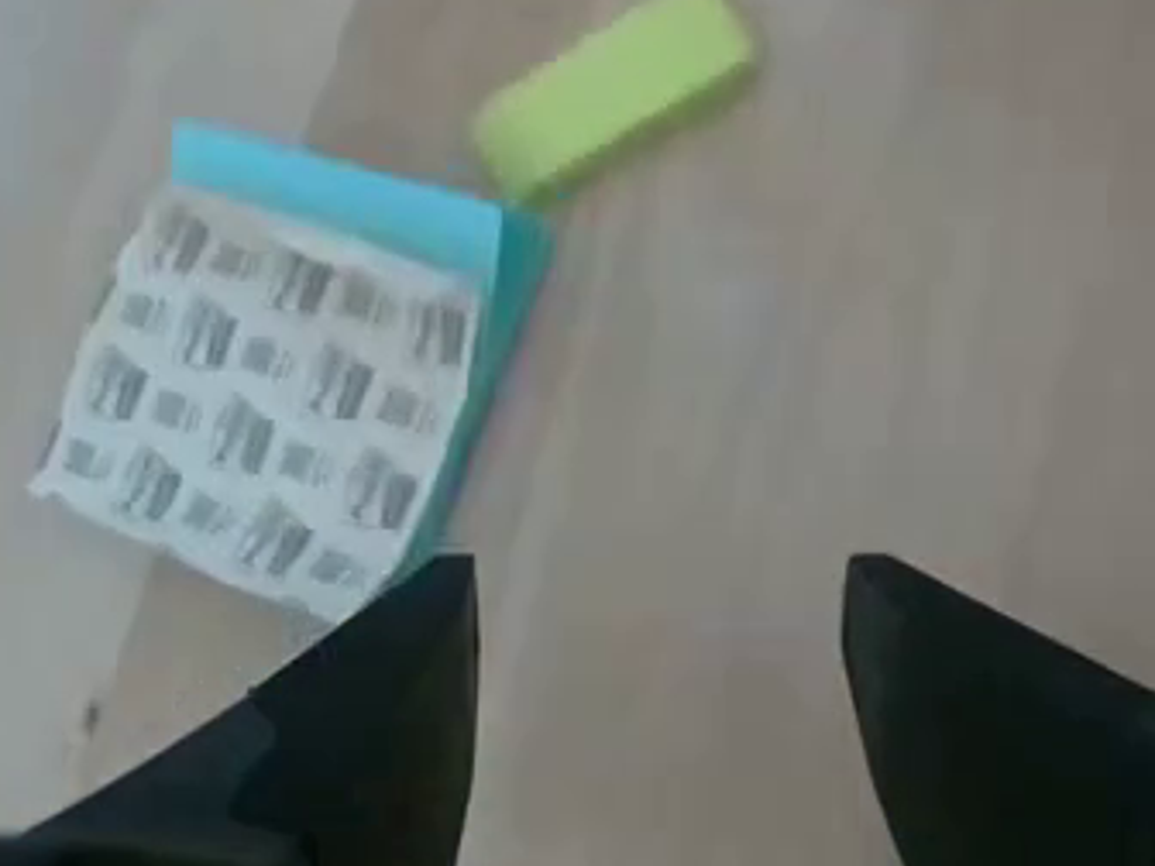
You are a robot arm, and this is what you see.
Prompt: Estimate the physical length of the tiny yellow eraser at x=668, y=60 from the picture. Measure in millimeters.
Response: 50 millimeters.

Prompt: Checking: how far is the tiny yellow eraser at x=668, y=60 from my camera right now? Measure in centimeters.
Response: 18.9 centimeters.

